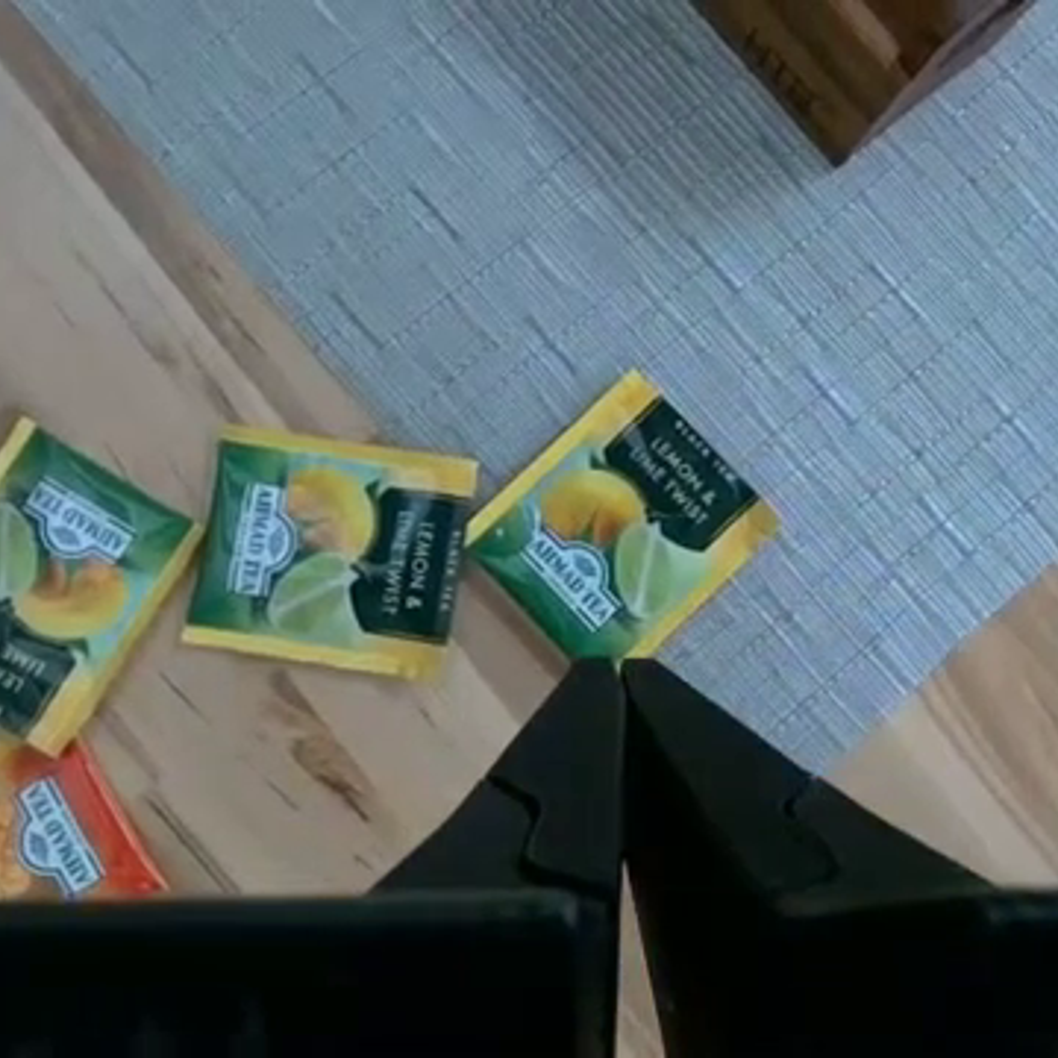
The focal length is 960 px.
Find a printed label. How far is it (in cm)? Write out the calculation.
Pixel: (83, 533)
Opposite edges: (25, 503), (125, 553)
Size in pixels = √((125 - 25)² + (553 - 503)²) = 112 px
True size ≈ 3.2 cm
Depth = focal length · true size / size in pixels = 960 · 3.2 / 112 = 27.4 cm
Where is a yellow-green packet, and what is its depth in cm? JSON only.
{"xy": [10, 621], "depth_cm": 26.7}
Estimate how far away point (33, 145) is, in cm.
28.8
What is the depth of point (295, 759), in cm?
27.3
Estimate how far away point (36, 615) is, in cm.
26.8
